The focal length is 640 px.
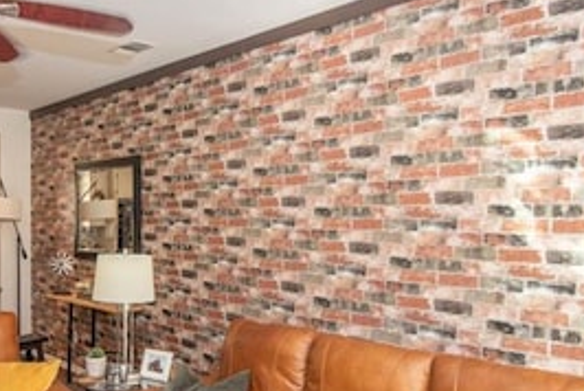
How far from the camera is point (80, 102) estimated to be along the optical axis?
5738mm

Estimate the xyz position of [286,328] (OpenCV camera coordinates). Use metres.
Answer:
(-0.04, 0.68, 3.20)

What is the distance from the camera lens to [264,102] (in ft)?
13.0

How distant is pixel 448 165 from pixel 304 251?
102 cm

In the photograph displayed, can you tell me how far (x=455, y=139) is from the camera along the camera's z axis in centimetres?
303

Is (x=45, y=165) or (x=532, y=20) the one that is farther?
(x=45, y=165)

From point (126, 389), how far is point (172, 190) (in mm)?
1592

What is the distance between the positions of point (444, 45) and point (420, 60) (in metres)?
0.14

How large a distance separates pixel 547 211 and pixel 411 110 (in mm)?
820

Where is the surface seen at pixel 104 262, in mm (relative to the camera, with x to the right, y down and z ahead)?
(-1103, 392, 3583)

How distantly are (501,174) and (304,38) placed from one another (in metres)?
1.46

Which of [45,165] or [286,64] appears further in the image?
[45,165]

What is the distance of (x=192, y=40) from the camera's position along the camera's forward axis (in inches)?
163

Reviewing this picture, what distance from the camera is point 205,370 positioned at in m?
4.29

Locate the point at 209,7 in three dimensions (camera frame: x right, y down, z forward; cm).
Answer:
(-47, -103, 353)

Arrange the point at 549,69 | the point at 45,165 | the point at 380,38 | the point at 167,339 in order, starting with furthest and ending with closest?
1. the point at 45,165
2. the point at 167,339
3. the point at 380,38
4. the point at 549,69

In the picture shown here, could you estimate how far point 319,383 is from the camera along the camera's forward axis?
9.63 feet

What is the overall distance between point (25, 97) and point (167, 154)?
206cm

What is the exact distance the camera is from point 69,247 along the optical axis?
590 centimetres

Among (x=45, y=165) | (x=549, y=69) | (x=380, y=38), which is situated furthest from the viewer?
(x=45, y=165)

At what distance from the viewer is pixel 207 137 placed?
4369mm

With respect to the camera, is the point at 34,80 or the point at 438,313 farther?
the point at 34,80

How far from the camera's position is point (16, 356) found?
3524mm
